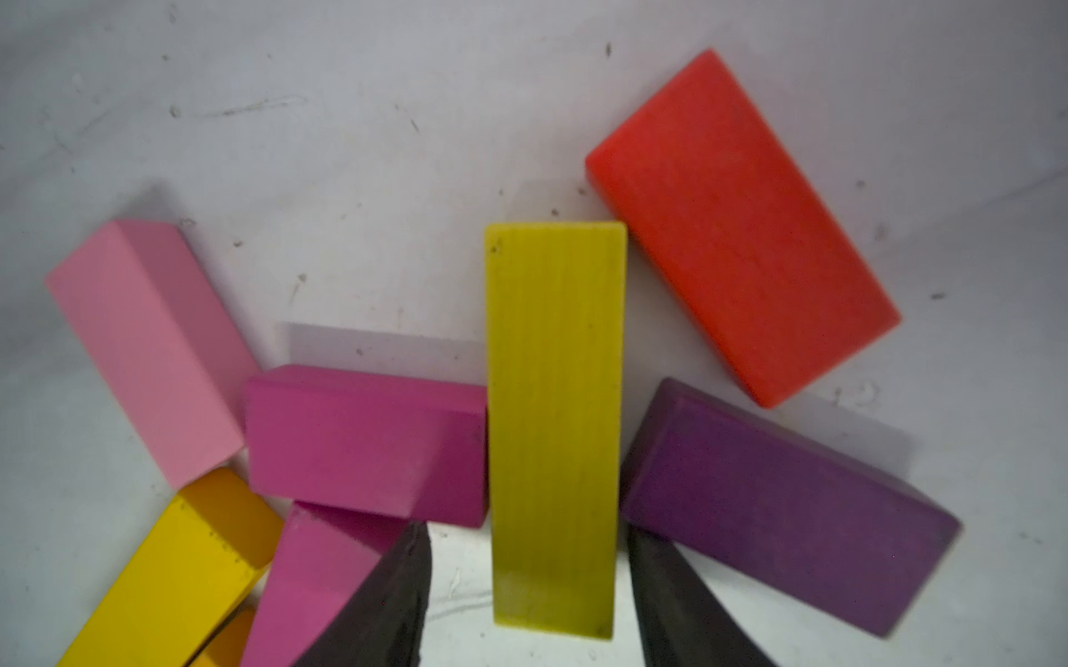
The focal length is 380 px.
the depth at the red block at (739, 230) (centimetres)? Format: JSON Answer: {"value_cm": 7.2}
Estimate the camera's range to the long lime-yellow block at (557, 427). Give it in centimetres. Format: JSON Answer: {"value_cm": 7.9}
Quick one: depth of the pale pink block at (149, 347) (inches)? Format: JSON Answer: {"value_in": 3.7}
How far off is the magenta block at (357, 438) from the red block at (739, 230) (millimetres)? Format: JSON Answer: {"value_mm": 93}
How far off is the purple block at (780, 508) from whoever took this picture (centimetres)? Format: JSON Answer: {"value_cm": 7.8}
